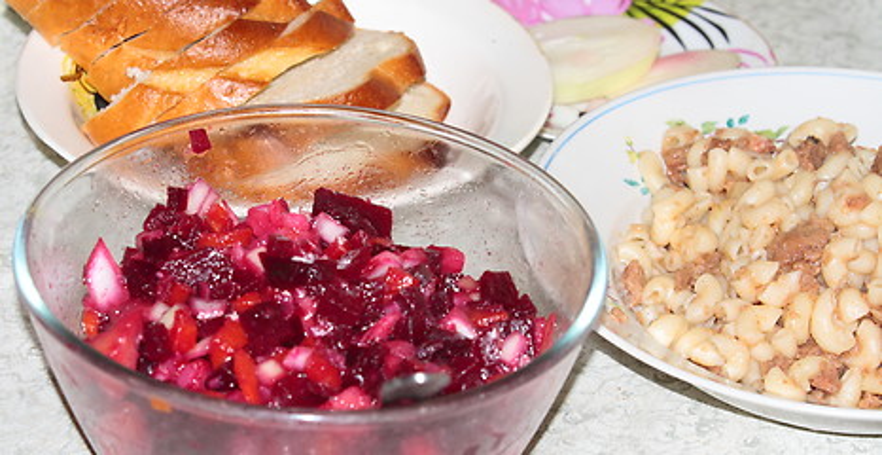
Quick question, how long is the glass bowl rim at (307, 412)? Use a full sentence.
In the real world, the longest dimension of the glass bowl rim at (307, 412) is about 21.0 cm.
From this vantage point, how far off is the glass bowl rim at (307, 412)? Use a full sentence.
The range from the camera to the glass bowl rim at (307, 412) is 65.6 cm.
